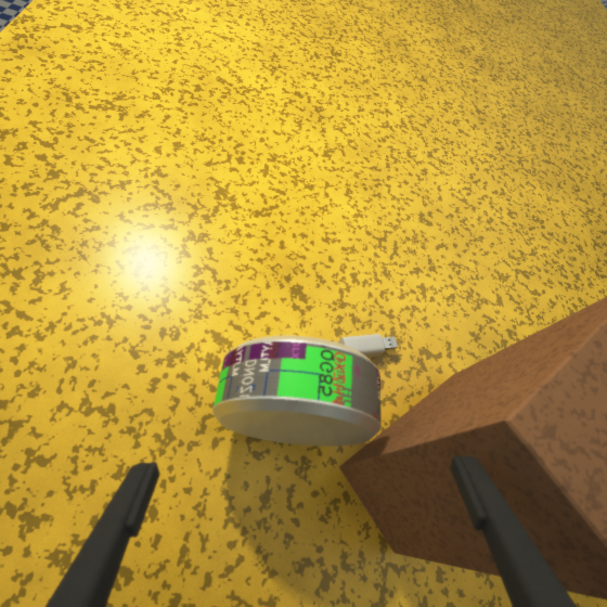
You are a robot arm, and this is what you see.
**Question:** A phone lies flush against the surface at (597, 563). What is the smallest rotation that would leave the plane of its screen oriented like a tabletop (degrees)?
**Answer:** 90

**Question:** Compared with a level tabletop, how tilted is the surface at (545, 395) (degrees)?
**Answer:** 1

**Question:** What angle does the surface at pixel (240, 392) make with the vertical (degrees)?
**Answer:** 40

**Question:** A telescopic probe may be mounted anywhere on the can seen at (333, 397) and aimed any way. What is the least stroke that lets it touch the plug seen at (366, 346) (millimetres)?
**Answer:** 27

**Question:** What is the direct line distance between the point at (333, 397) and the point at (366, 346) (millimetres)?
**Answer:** 105

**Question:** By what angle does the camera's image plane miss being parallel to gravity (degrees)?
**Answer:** 58

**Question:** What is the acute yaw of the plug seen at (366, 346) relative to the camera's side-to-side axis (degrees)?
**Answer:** 12

